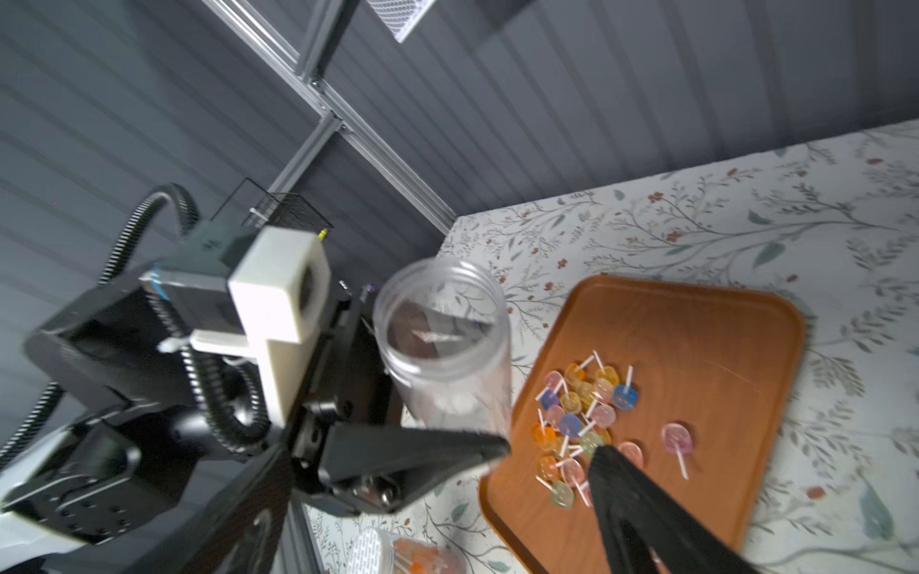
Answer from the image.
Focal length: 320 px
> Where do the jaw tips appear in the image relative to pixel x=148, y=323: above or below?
below
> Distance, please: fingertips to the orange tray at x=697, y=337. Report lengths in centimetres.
32.0 centimeters
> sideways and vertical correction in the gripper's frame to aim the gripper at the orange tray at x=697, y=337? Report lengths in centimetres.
right by 23.9 centimeters, down by 9.4 centimeters
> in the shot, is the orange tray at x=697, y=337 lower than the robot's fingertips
no
